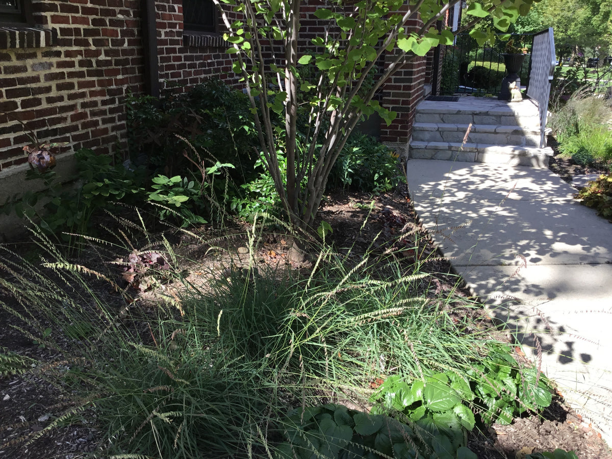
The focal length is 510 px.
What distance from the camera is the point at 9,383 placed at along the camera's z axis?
235 centimetres

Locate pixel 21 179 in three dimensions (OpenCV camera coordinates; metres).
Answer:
(-2.12, -0.37, 3.80)

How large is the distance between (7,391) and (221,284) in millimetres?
1085

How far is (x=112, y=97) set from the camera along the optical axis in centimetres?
483

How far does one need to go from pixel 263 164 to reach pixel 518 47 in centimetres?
1242

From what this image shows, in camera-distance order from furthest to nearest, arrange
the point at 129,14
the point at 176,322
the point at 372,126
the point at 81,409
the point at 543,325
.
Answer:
the point at 372,126 → the point at 129,14 → the point at 543,325 → the point at 176,322 → the point at 81,409

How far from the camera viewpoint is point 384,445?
2.01 meters

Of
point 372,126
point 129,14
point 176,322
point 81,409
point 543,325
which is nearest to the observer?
point 81,409

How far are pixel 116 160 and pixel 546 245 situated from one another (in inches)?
161

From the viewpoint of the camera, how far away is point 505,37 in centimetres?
275

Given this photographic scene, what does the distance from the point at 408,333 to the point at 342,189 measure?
10.9 feet

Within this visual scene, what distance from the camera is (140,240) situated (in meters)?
3.97

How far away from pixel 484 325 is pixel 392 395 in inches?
46.9

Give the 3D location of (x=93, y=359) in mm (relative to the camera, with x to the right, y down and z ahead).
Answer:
(-974, 596, 2330)

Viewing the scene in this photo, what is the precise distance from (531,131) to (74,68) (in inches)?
270

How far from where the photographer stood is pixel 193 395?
6.85 feet

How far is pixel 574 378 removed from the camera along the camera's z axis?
2824 millimetres

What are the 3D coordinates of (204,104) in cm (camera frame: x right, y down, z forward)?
(-102, -126, 513)

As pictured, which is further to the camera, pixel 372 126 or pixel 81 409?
pixel 372 126

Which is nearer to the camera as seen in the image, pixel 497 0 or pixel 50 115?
pixel 497 0

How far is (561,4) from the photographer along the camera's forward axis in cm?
1986

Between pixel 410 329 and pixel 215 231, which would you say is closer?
pixel 410 329

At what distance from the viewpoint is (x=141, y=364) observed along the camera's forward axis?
2203mm
